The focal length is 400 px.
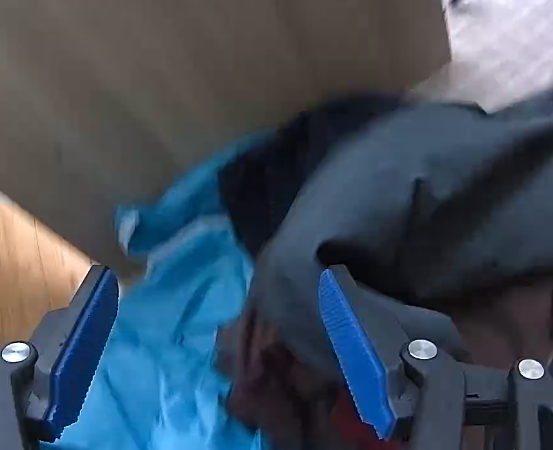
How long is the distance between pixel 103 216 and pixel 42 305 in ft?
0.431

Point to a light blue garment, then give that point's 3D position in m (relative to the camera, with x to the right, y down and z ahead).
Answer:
(171, 375), at (-0.095, 0.146, 0.352)

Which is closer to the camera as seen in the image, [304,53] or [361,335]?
[361,335]

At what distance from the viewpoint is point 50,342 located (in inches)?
2.94

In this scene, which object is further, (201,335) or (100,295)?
(201,335)

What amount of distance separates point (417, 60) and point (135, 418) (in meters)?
0.514

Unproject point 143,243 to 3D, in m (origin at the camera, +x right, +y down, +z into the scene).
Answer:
(-0.154, 0.024, 0.448)

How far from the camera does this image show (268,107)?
42.5 centimetres

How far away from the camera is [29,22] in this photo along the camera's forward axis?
25.5 centimetres

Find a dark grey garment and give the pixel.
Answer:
(451,194)

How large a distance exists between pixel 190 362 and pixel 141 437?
0.090 meters

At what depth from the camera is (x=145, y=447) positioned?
0.302 m

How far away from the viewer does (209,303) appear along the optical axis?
40.9 cm

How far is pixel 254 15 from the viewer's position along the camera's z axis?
33.9 cm

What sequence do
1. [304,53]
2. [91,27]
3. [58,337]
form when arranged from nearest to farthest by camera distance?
1. [58,337]
2. [91,27]
3. [304,53]

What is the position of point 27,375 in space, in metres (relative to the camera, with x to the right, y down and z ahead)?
(-0.048, 0.033, 0.065)

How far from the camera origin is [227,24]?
335 mm

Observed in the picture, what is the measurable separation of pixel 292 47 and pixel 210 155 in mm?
152

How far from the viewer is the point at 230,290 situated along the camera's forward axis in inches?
16.01
